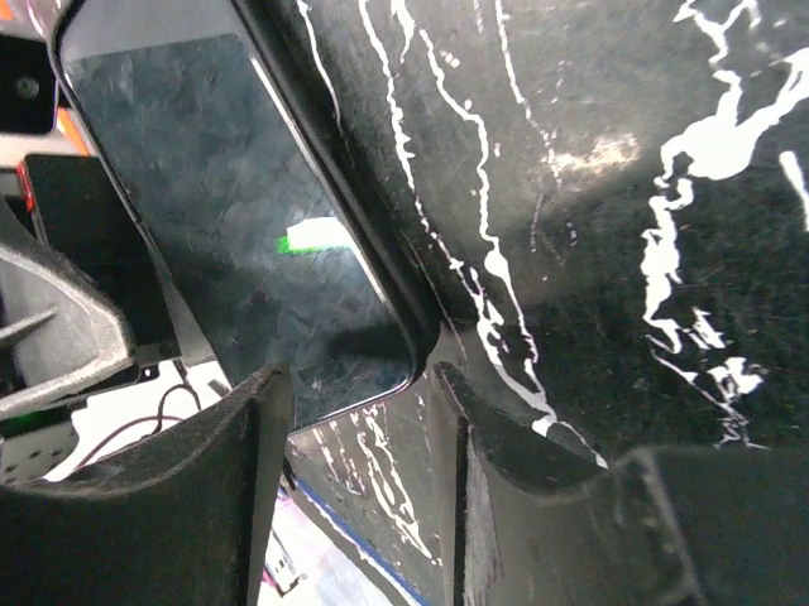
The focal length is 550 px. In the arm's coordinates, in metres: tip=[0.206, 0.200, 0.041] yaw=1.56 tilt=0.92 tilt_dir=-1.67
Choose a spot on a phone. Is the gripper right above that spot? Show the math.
Phone: pixel (300, 284)
Spot straight below the gripper: (396, 349)
Error right in the image ≈ -0.035 m
Error up in the image ≈ 0.005 m
Image right, in the arm's axes = (cos(yaw), sin(yaw)) = (cos(1.56), sin(1.56)) = (0.011, 1.000)
Image up, in the arm's axes = (-sin(yaw), cos(yaw)) = (-1.000, 0.011)
Move = error right × image right + error up × image up = -0.035 × (0.011, 1.000) + 0.005 × (-1.000, 0.011) = (-0.005, -0.035) m
New position = tip + move = (0.206, 0.200) + (-0.005, -0.035) = (0.201, 0.165) m
Length of the move = √((-0.005)² + (-0.035)²) = 0.035 m
Lined up (within 0.02 m)? 0.035 ≥ 0.02, so no
